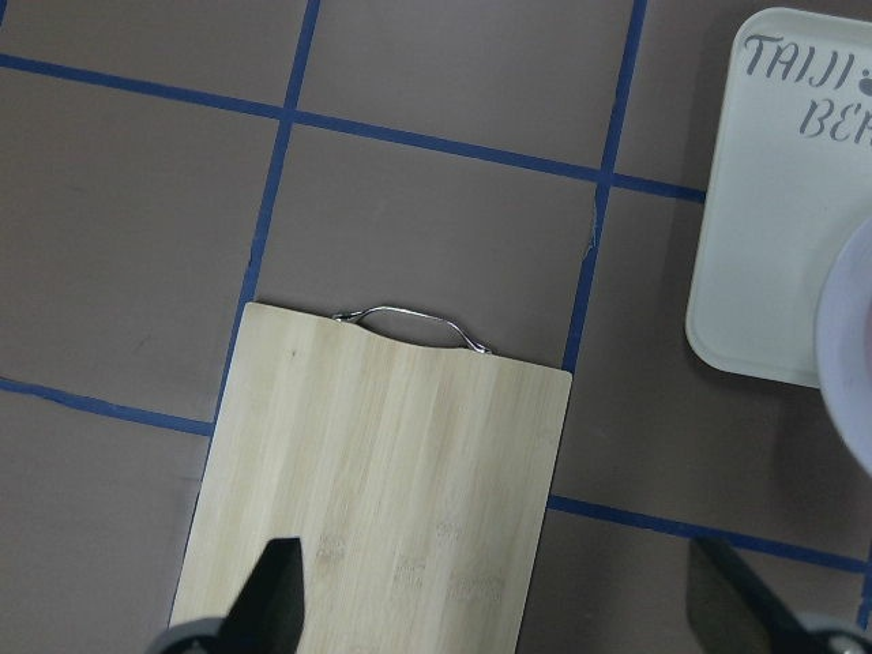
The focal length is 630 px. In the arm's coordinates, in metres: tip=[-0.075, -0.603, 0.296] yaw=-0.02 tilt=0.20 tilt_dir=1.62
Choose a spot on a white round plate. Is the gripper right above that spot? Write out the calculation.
White round plate: pixel (842, 327)
Going straight down, the gripper lands at: (467, 444)
Offset right in the image: about 0.240 m
Offset up in the image: about 0.074 m
Image right, in the arm's axes = (cos(yaw), sin(yaw)) = (cos(-0.02), sin(-0.02)) = (1.000, -0.020)
Image up, in the arm's axes = (-sin(yaw), cos(yaw)) = (0.020, 1.000)
Move = offset right * image right + offset up * image up = 0.240 * (1.000, -0.020) + 0.074 * (0.020, 1.000) = (0.241, 0.069) m
Target = tip + move = (-0.075, -0.603) + (0.241, 0.069) = (0.166, -0.534) m
Distance to move = sqrt(0.241^2 + 0.069^2) = 0.251 m
Lined up (within 0.02 m)? 0.251 >= 0.02, so no
